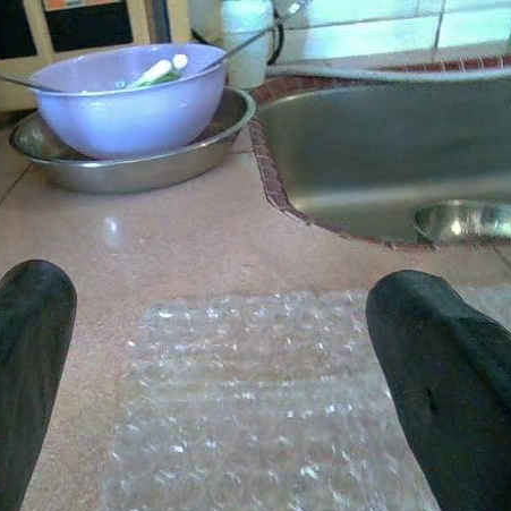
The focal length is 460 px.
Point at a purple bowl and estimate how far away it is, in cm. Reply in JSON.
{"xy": [108, 121], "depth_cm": 28.8}
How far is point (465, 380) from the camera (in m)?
0.07
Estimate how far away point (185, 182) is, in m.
0.31
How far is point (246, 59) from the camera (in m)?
0.46
